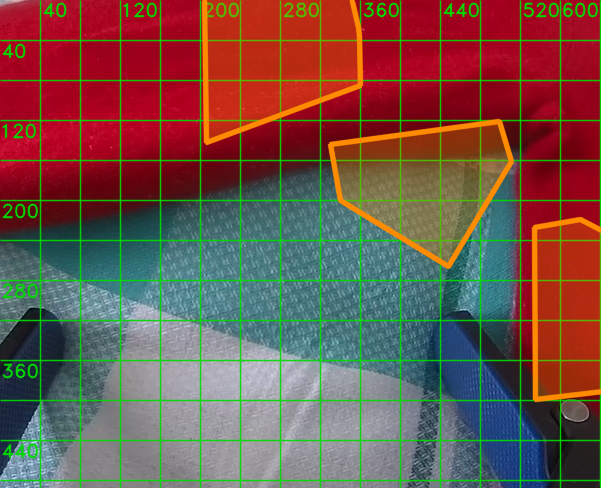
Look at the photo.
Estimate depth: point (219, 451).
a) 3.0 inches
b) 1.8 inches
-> a) 3.0 inches
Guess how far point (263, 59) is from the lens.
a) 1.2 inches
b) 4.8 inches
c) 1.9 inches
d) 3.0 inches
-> b) 4.8 inches
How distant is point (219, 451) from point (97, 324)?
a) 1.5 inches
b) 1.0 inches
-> a) 1.5 inches
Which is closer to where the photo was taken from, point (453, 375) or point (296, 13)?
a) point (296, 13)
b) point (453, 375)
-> b) point (453, 375)
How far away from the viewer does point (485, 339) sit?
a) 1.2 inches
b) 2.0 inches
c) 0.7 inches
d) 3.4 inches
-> d) 3.4 inches
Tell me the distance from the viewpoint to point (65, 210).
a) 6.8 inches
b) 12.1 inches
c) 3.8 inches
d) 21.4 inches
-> c) 3.8 inches
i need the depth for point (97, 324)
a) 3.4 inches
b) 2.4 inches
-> a) 3.4 inches
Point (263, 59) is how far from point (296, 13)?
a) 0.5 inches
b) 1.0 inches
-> b) 1.0 inches
